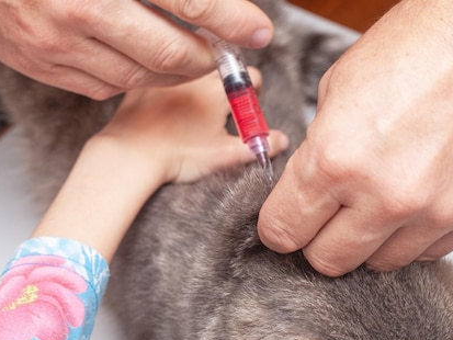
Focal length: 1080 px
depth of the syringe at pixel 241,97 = 43.8 centimetres
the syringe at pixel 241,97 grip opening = 1.1 centimetres
